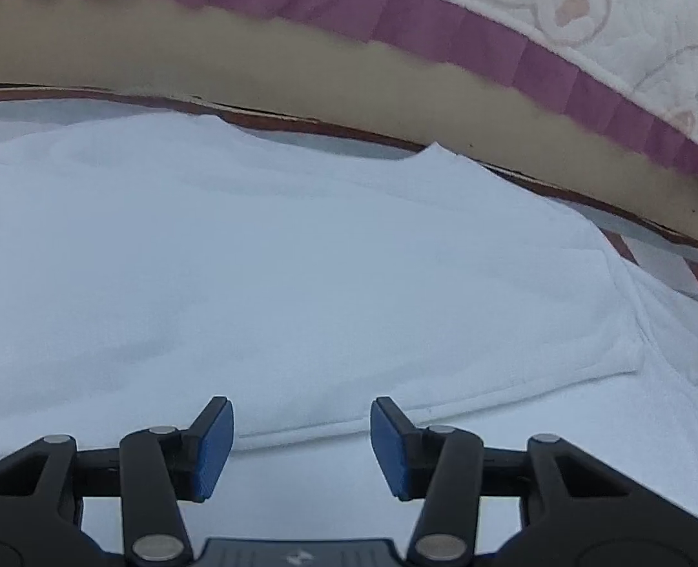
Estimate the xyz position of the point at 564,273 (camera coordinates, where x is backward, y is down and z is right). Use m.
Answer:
(-0.354, -0.009, 0.170)

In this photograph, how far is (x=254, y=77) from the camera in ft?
1.16

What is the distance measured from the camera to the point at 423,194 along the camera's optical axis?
1.208ft

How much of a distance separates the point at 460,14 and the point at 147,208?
10.92 inches

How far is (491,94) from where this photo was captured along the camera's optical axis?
1.298ft

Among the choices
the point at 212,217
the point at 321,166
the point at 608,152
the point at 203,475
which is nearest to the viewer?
the point at 203,475

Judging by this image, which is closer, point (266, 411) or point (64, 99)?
point (266, 411)

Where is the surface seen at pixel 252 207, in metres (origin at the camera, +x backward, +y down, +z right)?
(-0.285, -0.046, -0.058)

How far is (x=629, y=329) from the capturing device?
34.6 centimetres

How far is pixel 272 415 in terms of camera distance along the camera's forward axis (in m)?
0.20

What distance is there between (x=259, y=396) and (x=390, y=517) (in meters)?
0.08

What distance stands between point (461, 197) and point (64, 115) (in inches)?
12.50

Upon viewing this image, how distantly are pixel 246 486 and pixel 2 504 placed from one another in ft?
0.41

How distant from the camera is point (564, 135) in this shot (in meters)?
0.43

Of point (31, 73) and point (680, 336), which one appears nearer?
point (31, 73)

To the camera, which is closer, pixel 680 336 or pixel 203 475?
pixel 203 475

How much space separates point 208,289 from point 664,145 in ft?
1.65

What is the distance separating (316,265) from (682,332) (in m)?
0.39

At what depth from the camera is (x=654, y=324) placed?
1.277 ft

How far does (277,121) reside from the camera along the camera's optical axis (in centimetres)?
37.7

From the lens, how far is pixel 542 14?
336mm

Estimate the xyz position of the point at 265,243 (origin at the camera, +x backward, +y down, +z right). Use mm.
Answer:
(-269, -23, -47)

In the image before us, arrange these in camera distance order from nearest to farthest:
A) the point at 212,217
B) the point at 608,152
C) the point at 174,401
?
the point at 174,401
the point at 212,217
the point at 608,152
